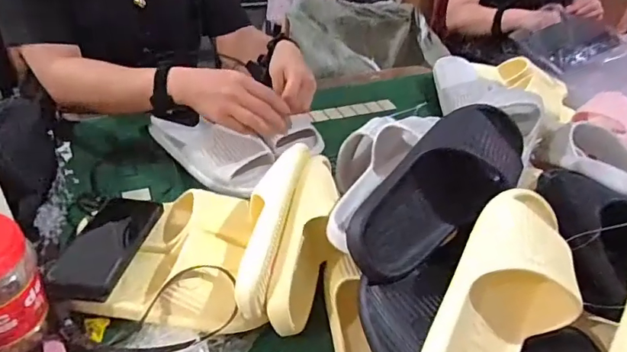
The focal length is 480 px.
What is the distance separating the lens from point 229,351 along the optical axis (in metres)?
0.513

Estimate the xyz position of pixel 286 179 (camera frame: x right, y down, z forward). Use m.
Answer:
(-0.033, 0.004, 0.586)

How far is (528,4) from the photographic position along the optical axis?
139.9cm

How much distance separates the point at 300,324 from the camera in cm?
52.7

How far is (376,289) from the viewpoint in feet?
1.634

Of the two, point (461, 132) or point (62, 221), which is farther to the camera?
point (62, 221)

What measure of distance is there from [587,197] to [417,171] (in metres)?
0.180

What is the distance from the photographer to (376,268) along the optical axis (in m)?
0.482

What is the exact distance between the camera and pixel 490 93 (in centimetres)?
79.6

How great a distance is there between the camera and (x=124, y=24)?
85.3 centimetres

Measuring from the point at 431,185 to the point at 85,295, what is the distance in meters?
0.392

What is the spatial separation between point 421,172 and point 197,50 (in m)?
0.608

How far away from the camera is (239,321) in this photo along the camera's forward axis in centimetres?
51.6

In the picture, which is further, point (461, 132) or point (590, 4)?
point (590, 4)

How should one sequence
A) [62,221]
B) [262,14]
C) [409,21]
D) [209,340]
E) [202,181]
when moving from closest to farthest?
1. [209,340]
2. [62,221]
3. [202,181]
4. [409,21]
5. [262,14]

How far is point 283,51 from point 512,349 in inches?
21.49

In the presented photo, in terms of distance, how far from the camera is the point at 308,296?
55.8cm

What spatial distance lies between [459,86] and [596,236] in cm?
48.7

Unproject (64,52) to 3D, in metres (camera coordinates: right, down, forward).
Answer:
(-0.403, -0.200, 0.780)

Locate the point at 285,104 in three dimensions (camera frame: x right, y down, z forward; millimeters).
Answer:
(-41, -106, 718)

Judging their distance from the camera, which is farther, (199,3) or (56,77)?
(199,3)

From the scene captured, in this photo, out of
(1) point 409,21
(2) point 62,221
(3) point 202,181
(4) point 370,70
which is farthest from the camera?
(1) point 409,21

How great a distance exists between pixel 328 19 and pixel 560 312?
4.067 feet
